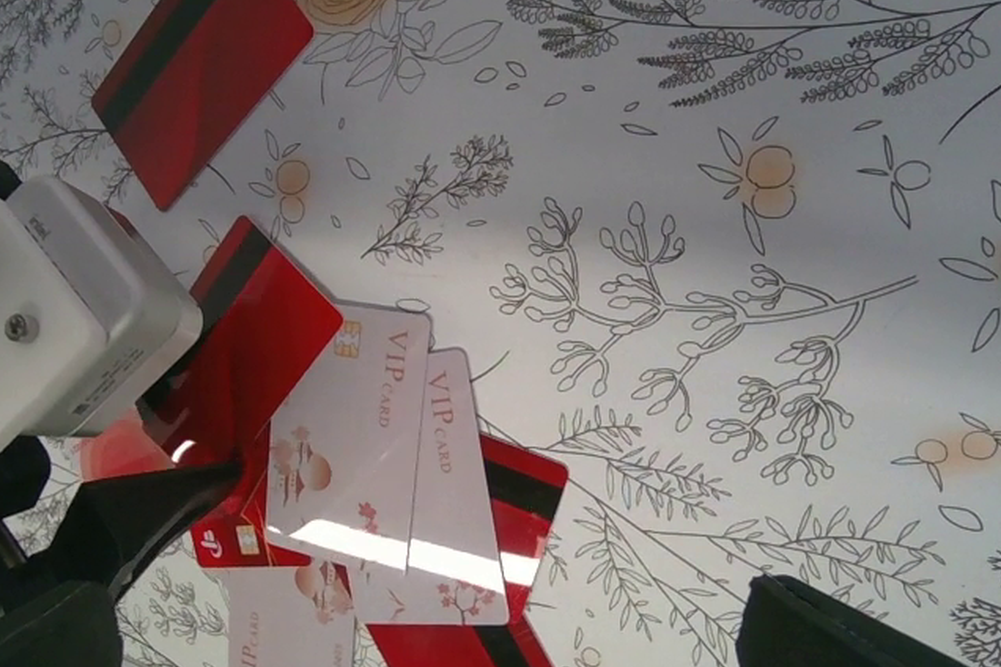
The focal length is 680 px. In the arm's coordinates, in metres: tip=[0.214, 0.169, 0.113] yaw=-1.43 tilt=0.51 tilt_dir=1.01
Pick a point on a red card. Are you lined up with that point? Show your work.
Red card: at (221, 40)
Where the gripper would land: (589, 451)
Error right in the image ≈ -0.121 m
Error up in the image ≈ 0.129 m
Image right, in the arm's axes = (cos(yaw), sin(yaw)) = (cos(-1.43), sin(-1.43)) = (0.140, -0.990)
Image up, in the arm's axes = (-sin(yaw), cos(yaw)) = (0.990, 0.140)
Move = error right * image right + error up * image up = -0.121 * (0.140, -0.990) + 0.129 * (0.990, 0.140) = (0.111, 0.138) m
New position = tip + move = (0.214, 0.169) + (0.111, 0.138) = (0.325, 0.307) m
Length of the move = sqrt(0.111^2 + 0.138^2) = 0.177 m
Lined up (within 0.02 m)? 0.177 >= 0.02, so no
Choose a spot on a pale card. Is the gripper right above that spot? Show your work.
Pale card: at (347, 417)
Where the gripper would land: (589, 451)
Error right in the image ≈ -0.077 m
Error up in the image ≈ 0.006 m
Image right, in the arm's axes = (cos(yaw), sin(yaw)) = (cos(-1.43), sin(-1.43)) = (0.140, -0.990)
Image up, in the arm's axes = (-sin(yaw), cos(yaw)) = (0.990, 0.140)
Move = error right * image right + error up * image up = -0.077 * (0.140, -0.990) + 0.006 * (0.990, 0.140) = (-0.005, 0.077) m
New position = tip + move = (0.214, 0.169) + (-0.005, 0.077) = (0.209, 0.246) m
Length of the move = sqrt((-0.005)^2 + 0.077^2) = 0.077 m
Lined up (within 0.02 m)? 0.077 >= 0.02, so no
